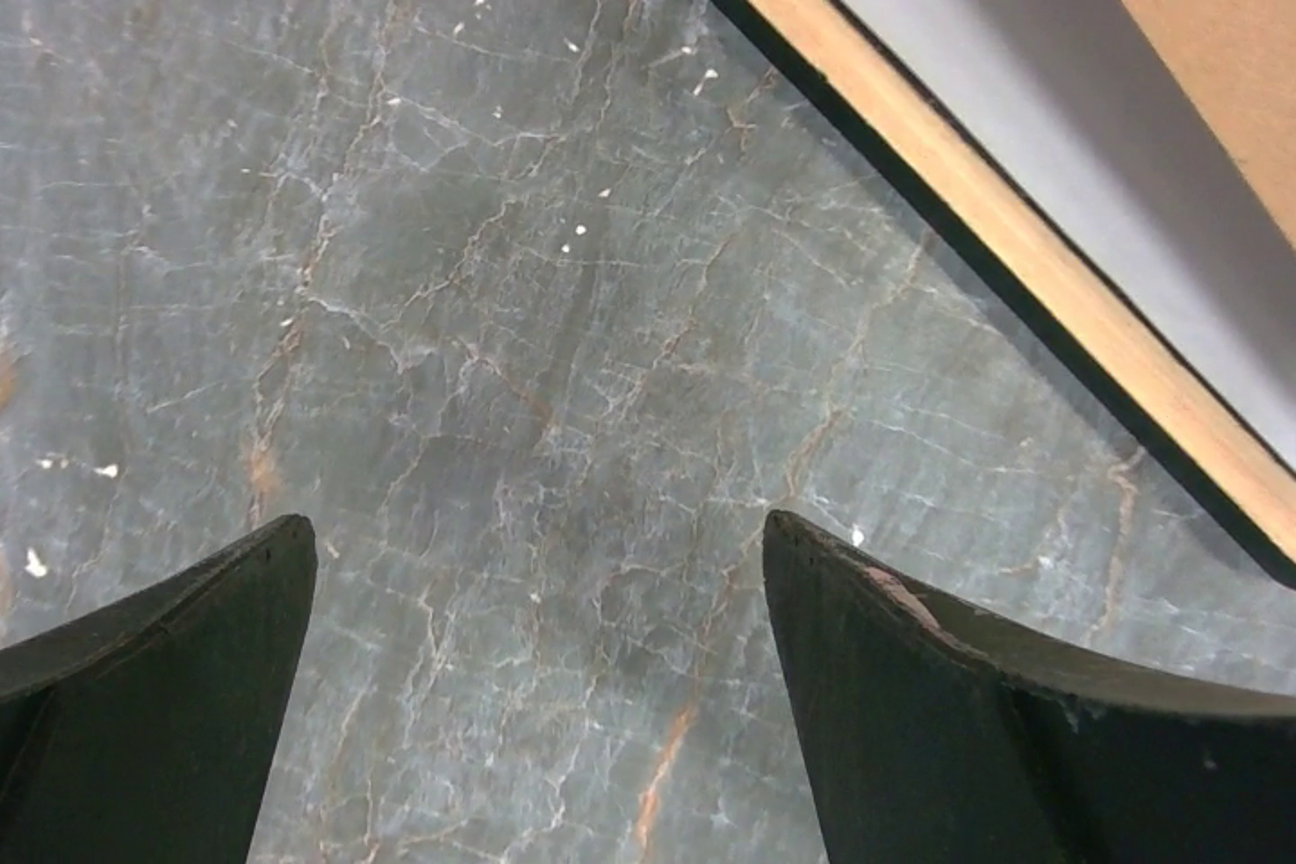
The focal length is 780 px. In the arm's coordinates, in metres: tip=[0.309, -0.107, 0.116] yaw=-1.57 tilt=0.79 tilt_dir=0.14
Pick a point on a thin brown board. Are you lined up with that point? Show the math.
Thin brown board: pixel (1113, 333)
Where the gripper would land if lowered straight down: (584, 459)
Offset right in the picture ≈ 0.151 m
Offset up in the picture ≈ 0.039 m
Picture right, in the arm's axes = (cos(yaw), sin(yaw)) = (cos(-1.57), sin(-1.57)) = (0.001, -1.000)
Picture up, in the arm's axes = (-sin(yaw), cos(yaw)) = (1.000, 0.001)
Move = offset right × picture right + offset up × picture up = 0.151 × (0.001, -1.000) + 0.039 × (1.000, 0.001) = (0.039, -0.151) m
New position = tip + move = (0.309, -0.107) + (0.039, -0.151) = (0.348, -0.258) m
Length of the move = √(0.039² + (-0.151)²) = 0.156 m
Lined up (within 0.02 m)? 0.156 ≥ 0.02, so no
